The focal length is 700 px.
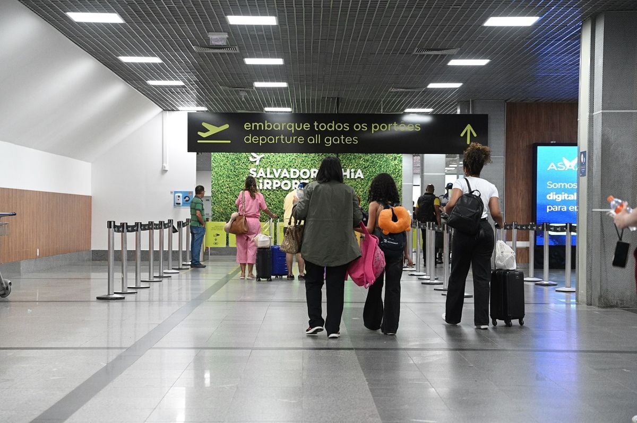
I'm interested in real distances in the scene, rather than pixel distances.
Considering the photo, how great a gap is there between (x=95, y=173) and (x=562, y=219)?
431 inches

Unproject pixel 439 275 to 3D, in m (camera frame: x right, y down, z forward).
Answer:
(2.32, 1.23, 13.47)

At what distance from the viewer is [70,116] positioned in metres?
13.4

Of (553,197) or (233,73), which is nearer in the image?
(233,73)

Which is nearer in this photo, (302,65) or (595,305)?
(595,305)

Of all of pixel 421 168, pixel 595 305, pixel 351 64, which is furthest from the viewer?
pixel 421 168

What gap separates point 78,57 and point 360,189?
10.6 metres

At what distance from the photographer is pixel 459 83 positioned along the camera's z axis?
42.5ft

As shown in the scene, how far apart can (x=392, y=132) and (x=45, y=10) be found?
6137 mm

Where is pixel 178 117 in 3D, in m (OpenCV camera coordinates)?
(-3.44, -2.32, 17.25)

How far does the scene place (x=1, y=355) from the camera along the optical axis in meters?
5.43

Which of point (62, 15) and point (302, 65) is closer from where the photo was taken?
point (62, 15)

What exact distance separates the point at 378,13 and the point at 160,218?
10262 mm

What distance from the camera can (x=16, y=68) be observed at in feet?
32.5

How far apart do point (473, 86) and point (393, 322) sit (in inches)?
311

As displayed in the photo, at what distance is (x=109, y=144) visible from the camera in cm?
1688

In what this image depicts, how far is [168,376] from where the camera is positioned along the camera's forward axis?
4742 mm

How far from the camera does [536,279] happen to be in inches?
465

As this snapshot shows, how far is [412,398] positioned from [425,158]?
55.7 ft

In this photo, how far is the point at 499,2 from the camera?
8.06 meters

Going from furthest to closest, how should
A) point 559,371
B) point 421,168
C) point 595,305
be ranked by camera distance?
point 421,168
point 595,305
point 559,371

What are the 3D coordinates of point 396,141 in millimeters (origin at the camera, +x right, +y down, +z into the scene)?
(1396, -1245, 12492)

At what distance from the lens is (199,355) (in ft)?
17.8
